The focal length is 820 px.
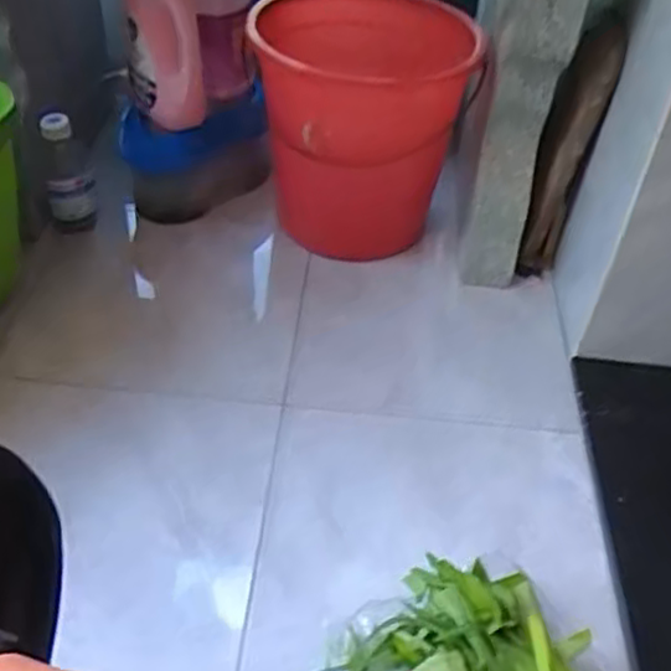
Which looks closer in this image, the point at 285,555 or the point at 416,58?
the point at 285,555

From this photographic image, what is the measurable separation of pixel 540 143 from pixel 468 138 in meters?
0.129

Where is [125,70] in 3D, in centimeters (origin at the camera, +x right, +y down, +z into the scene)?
(-33.7, -42.7, 132.7)

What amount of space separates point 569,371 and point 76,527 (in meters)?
0.673

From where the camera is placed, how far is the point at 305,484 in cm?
98.7

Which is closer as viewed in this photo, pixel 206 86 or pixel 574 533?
pixel 574 533

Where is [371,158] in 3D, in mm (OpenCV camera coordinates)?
(53, -261, 1204)

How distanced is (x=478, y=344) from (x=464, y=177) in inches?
13.59

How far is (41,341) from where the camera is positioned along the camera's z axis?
145.3 centimetres

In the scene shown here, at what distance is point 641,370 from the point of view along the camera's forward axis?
115.6 centimetres

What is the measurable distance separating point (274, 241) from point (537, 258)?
0.455m

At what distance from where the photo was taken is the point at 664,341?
113.3 cm

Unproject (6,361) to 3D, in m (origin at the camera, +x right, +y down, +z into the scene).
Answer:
(-0.579, 0.046, 1.467)

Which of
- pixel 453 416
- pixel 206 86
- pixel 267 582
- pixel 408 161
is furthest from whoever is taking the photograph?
pixel 206 86

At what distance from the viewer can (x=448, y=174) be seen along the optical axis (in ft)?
4.432

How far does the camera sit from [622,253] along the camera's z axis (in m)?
1.042

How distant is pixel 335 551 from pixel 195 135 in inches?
28.98

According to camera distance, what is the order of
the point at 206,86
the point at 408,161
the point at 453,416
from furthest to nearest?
1. the point at 206,86
2. the point at 408,161
3. the point at 453,416

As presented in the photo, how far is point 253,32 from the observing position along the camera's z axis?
3.989 ft

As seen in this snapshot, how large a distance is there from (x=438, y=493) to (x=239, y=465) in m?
0.242

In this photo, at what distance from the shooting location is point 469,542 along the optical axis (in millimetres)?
921

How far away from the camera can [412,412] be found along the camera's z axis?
3.514ft

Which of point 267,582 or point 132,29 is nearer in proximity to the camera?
point 267,582
